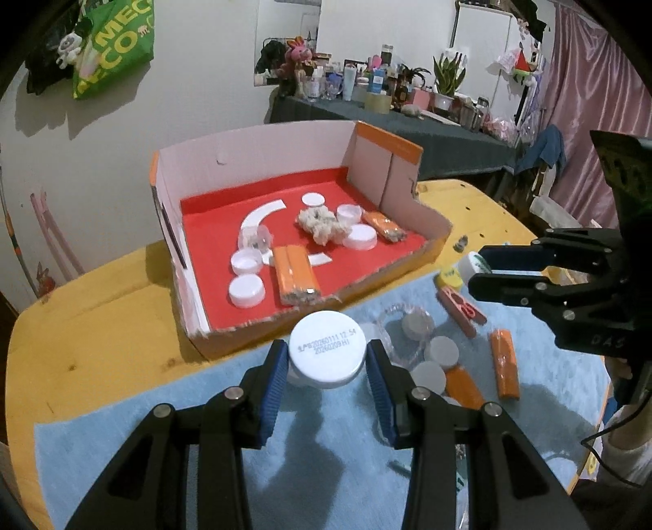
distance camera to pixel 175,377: 171 mm.
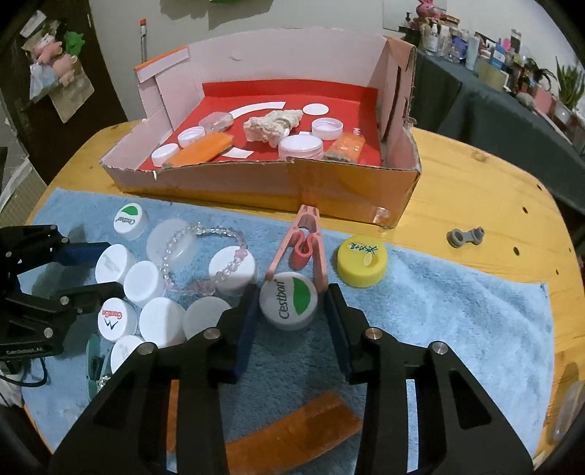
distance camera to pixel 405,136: 135 mm.
